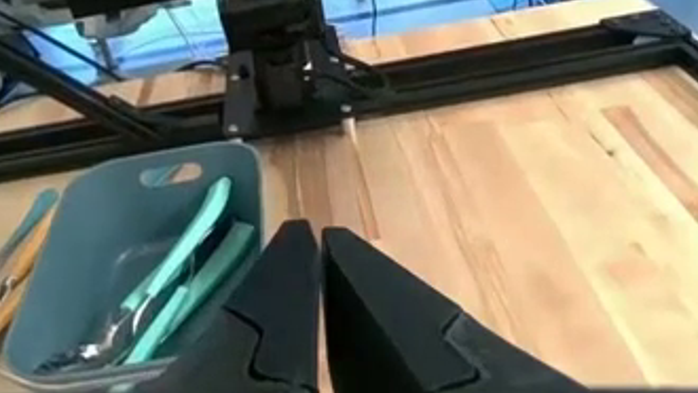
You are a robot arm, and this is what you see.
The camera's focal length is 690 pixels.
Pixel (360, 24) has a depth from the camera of 111.1 inches.
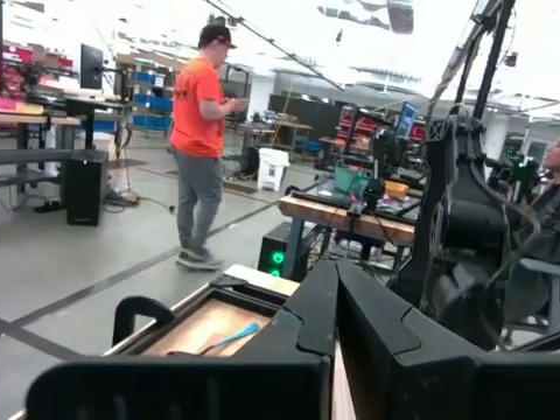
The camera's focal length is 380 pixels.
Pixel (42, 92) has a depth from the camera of 147.3 inches.
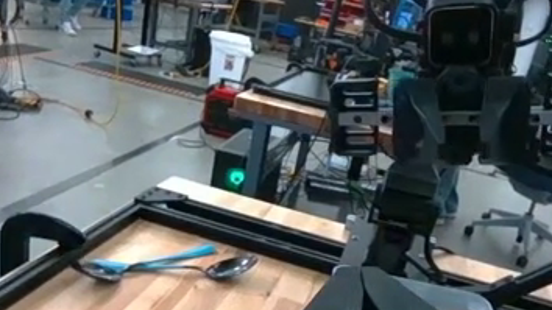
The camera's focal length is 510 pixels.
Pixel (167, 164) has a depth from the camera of 138.4 inches.
